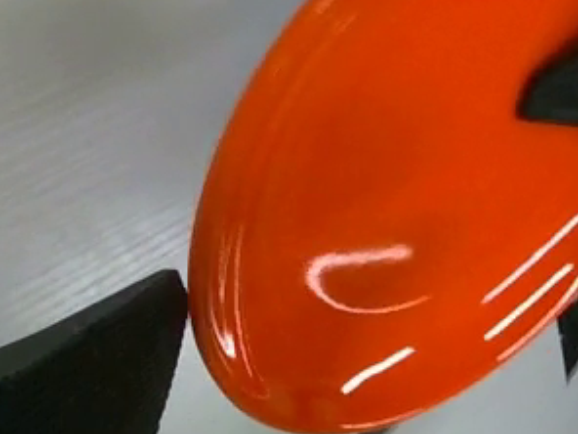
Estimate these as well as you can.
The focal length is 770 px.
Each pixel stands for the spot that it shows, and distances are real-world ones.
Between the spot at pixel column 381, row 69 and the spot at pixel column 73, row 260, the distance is twenty-one centimetres.
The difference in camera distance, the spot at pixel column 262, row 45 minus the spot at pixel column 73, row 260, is six centimetres.
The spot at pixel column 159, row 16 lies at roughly thirty-five centimetres from the camera.
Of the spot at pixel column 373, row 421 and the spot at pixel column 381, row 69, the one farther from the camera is the spot at pixel column 373, row 421.
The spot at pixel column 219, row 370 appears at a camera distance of sixteen centimetres.
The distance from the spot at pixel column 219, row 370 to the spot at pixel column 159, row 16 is twenty-three centimetres.
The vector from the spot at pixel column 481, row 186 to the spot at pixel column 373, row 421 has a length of seven centimetres.
